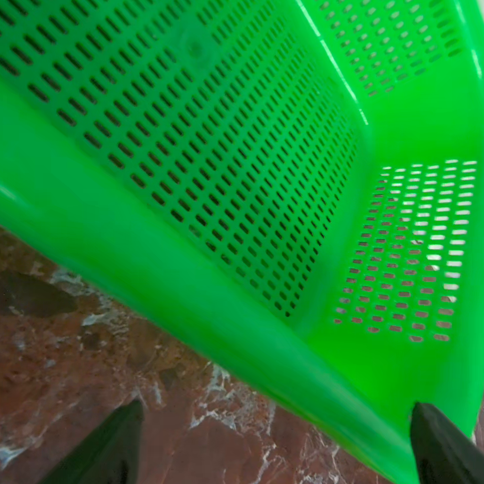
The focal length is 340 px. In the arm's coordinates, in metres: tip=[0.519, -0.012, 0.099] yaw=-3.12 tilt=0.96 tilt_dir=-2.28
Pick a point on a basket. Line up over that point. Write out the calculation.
Basket: pixel (217, 110)
Where the gripper would land: (148, 376)
Gap right in the image ≈ 0.025 m
Gap up in the image ≈ 0.128 m
Image right, in the arm's axes = (cos(yaw), sin(yaw)) = (cos(-3.12), sin(-3.12)) = (-1.000, -0.022)
Image up, in the arm's axes = (-sin(yaw), cos(yaw)) = (0.022, -1.000)
Move = gap right * image right + gap up * image up = 0.025 * (-1.000, -0.022) + 0.128 * (0.022, -1.000) = (-0.022, -0.129) m
New position = tip + move = (0.519, -0.012) + (-0.022, -0.129) = (0.497, -0.141) m
Distance to move = sqrt((-0.022)^2 + (-0.129)^2) = 0.131 m
Already lined up (within 0.02 m)? 0.131 >= 0.02, so no
